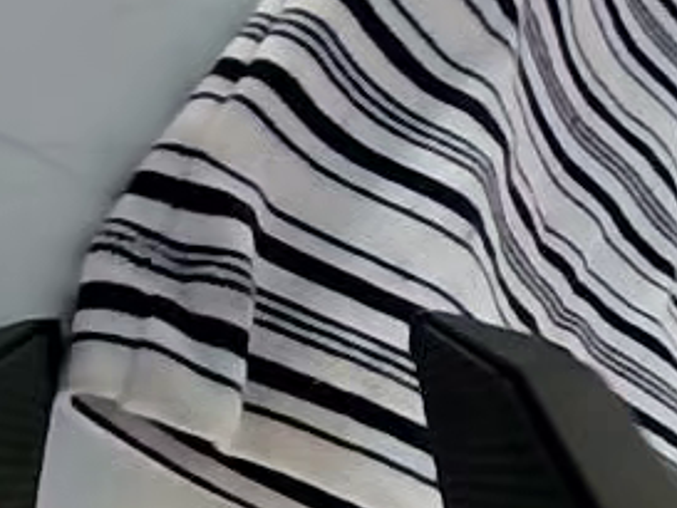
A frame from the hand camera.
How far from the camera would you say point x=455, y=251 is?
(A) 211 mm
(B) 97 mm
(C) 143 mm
(C)
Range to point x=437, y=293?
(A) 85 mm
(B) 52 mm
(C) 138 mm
(C)
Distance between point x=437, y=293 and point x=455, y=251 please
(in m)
0.010 m
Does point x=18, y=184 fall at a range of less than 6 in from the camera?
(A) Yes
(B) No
(A)
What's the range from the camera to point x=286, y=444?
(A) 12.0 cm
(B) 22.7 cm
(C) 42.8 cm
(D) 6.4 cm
(A)
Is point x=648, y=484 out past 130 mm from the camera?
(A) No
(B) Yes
(A)
